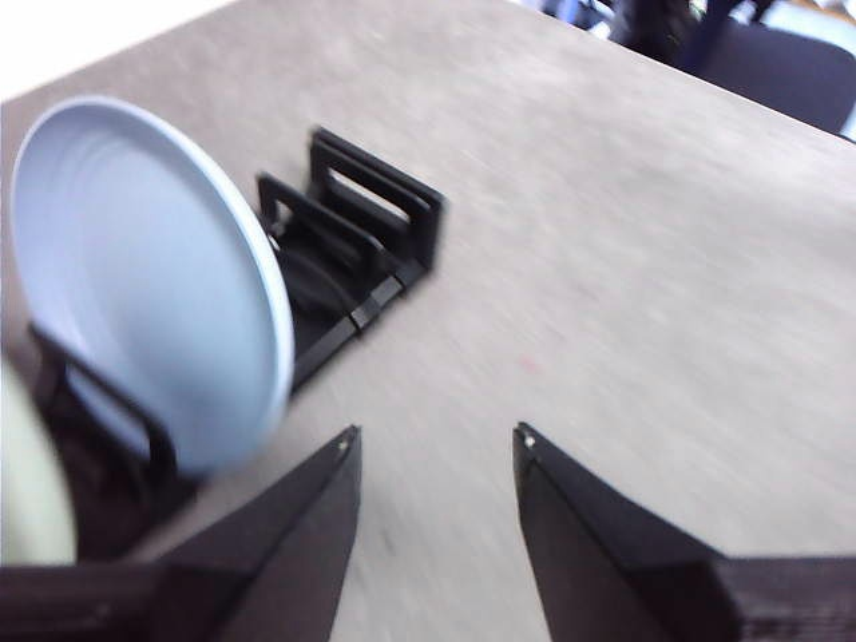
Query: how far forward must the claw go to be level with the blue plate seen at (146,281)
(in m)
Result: about 0.198 metres
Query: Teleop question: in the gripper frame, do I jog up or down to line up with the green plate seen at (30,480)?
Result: down
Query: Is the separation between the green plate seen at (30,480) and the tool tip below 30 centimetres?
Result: yes
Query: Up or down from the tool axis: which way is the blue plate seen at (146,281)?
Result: down
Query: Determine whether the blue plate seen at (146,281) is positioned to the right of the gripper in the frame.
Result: no
